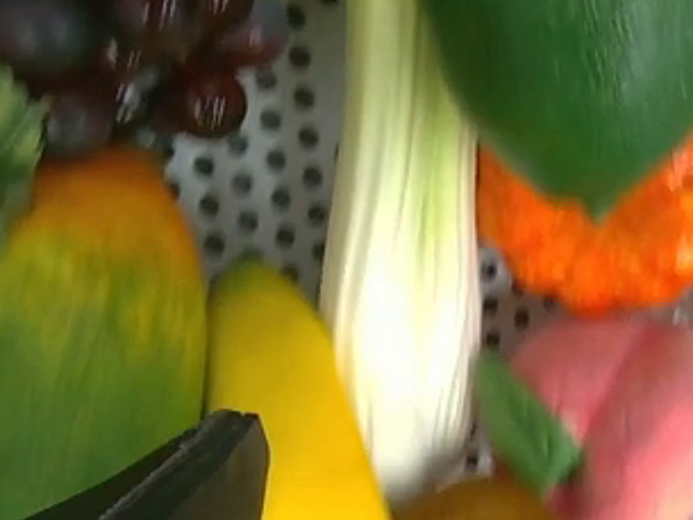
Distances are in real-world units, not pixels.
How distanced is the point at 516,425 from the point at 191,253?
10.1 cm

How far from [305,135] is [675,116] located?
0.138m

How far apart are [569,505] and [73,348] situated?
141 millimetres

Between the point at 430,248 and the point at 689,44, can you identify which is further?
the point at 430,248

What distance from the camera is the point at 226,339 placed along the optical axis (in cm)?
22.1

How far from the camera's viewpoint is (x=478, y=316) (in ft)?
0.822

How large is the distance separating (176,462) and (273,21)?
0.134m

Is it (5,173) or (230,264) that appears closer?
(5,173)

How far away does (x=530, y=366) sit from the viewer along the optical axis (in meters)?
0.253

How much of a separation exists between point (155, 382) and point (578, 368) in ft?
0.384

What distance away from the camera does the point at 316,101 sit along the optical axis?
0.280 m

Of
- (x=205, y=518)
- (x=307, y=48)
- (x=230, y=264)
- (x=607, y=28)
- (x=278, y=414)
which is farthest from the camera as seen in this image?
(x=307, y=48)

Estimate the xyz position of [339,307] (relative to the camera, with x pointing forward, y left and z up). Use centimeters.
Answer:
(23.0, 0.1, -1.2)

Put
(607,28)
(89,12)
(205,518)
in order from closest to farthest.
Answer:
(205,518), (607,28), (89,12)

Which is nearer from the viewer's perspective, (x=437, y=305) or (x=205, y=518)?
(x=205, y=518)

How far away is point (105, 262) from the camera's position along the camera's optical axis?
7.58 inches

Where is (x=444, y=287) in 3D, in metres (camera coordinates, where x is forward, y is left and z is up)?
(0.235, -0.026, -0.007)

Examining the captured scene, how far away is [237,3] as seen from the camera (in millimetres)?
207

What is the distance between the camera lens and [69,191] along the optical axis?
0.654ft

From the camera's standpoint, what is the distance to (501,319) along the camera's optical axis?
290 mm

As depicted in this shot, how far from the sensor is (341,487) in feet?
0.658

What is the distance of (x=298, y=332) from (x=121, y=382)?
5.4 cm

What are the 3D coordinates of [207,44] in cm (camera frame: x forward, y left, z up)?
(21.6, 3.1, 4.9)
